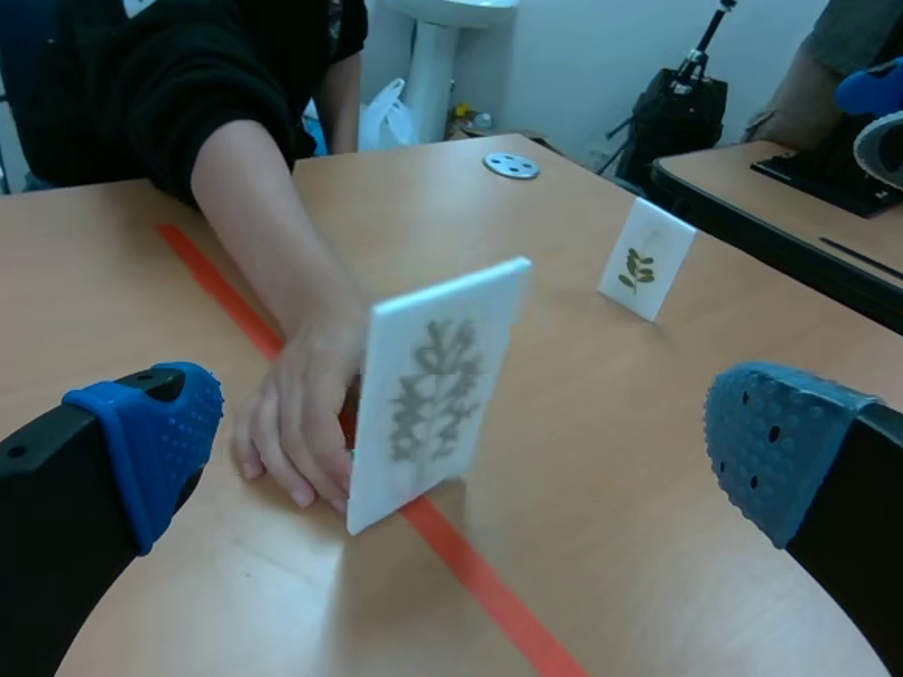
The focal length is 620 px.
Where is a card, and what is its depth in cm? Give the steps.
Position in the image: (654, 241)
Endpoints: (622, 305), (668, 213)
Size in the image = sqrt((668 - 622)^2 + (305 - 213)^2) = 103 px
Actual size ≈ 9.6 cm
Distance = focal length * actual size / size in the image = 620 * 9.6 / 103 = 57.8 cm
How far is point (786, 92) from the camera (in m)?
1.187
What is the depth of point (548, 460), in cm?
41.0
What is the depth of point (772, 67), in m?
2.076
